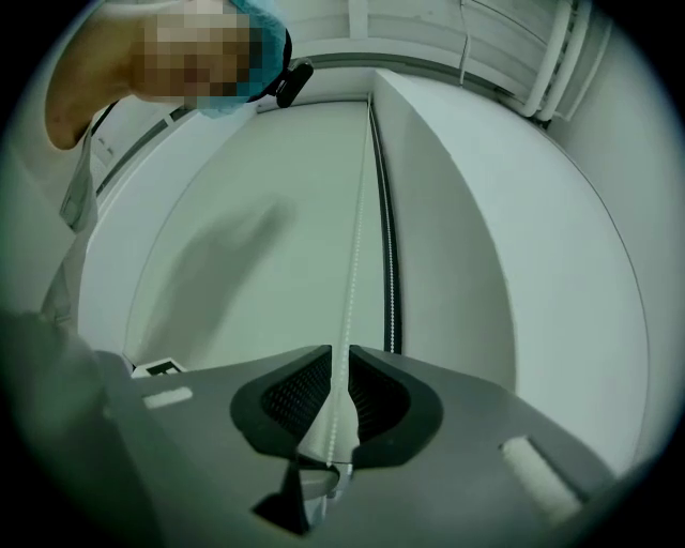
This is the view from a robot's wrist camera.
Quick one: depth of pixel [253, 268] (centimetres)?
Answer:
The depth is 29.9 centimetres.
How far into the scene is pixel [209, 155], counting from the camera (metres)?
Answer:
Depth: 0.507 metres.
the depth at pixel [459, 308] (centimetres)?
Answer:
Depth: 10.7 centimetres.
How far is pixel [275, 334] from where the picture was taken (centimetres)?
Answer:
The depth is 24.5 centimetres.
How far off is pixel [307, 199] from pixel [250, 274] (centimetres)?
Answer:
Straight line: 21.4 centimetres.
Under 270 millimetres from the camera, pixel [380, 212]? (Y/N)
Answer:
N.
